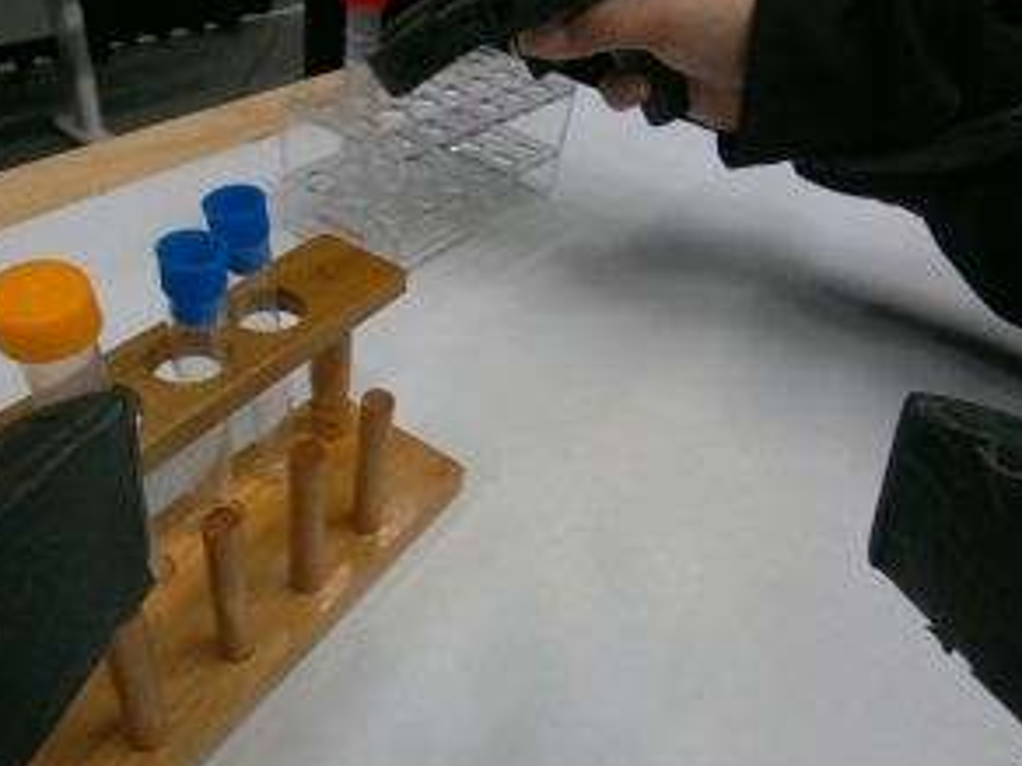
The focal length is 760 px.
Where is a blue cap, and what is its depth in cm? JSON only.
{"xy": [187, 250], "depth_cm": 17.9}
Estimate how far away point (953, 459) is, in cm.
7.5
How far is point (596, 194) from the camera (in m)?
0.493
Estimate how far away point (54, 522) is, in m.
0.069
